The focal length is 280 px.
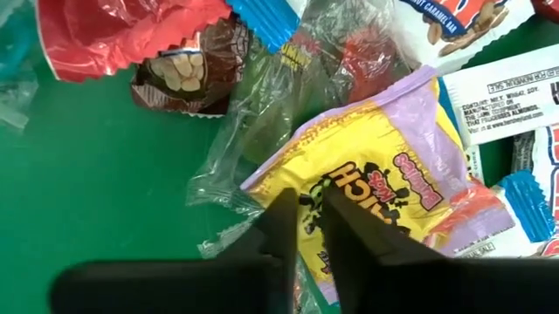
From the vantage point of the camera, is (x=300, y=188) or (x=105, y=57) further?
(x=300, y=188)

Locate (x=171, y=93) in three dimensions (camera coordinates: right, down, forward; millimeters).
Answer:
(-35, -20, 92)

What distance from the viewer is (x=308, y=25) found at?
0.09m

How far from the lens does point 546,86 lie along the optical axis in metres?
0.11

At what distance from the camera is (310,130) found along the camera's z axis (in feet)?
0.29

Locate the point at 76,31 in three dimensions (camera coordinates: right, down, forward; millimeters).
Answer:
(-50, -31, 70)

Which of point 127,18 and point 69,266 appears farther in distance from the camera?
point 69,266

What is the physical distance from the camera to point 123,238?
111mm

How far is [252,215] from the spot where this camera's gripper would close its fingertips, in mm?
23

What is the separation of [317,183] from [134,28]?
0.227 ft

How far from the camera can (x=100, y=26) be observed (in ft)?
0.23

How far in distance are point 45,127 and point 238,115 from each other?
6.8 cm

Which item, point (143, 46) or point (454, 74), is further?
point (454, 74)

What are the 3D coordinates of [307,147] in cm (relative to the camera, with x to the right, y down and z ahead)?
(0.9, -0.3, 9.1)

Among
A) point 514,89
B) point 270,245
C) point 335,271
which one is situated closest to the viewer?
point 270,245

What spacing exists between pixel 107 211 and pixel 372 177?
9.8cm

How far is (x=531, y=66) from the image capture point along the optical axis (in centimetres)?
10.6

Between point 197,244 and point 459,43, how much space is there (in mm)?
126

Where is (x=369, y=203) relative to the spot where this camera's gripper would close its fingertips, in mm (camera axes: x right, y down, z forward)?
(20, -3, -14)

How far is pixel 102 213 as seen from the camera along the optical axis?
108mm

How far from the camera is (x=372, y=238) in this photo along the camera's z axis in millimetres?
67

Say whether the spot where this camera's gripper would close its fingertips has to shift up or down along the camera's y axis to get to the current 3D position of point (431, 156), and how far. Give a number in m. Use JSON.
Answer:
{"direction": "up", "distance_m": 0.018}

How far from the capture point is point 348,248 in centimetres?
7.4

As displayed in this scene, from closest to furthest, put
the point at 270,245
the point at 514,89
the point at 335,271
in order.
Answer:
the point at 270,245 → the point at 335,271 → the point at 514,89

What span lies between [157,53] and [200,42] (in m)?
0.01

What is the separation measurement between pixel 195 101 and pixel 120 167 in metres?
0.04

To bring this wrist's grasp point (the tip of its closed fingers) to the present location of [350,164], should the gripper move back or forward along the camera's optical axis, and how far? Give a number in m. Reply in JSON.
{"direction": "back", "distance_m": 0.018}
